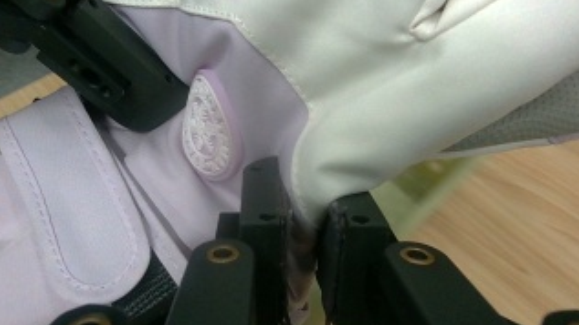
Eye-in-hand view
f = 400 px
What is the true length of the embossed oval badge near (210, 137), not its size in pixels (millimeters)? approx. 29 millimeters
